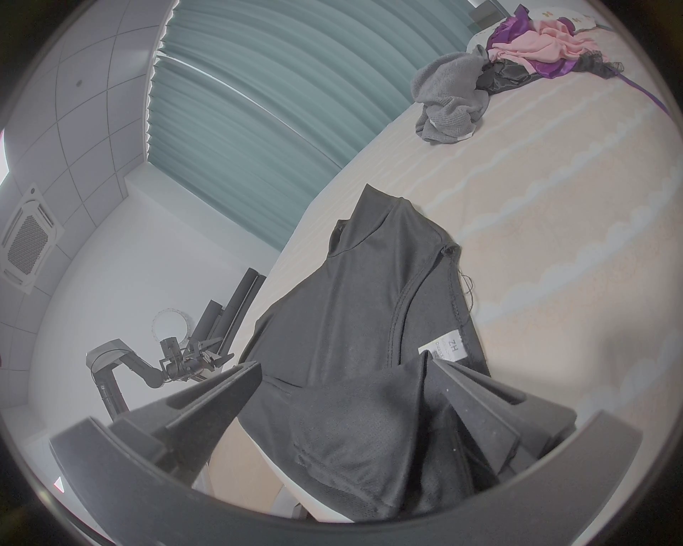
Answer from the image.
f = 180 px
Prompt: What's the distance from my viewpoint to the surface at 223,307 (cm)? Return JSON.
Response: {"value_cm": 209.2}

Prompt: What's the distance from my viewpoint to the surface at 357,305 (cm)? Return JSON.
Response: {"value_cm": 21.4}

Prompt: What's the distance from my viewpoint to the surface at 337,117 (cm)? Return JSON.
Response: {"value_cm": 119.2}

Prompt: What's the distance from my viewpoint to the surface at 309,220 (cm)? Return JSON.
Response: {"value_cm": 94.0}

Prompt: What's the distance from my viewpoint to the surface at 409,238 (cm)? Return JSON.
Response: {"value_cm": 19.6}

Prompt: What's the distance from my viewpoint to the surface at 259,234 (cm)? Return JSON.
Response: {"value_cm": 258.1}

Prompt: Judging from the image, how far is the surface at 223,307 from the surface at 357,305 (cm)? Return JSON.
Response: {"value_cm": 245.0}

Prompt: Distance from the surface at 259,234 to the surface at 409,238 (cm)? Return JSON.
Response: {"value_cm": 276.7}

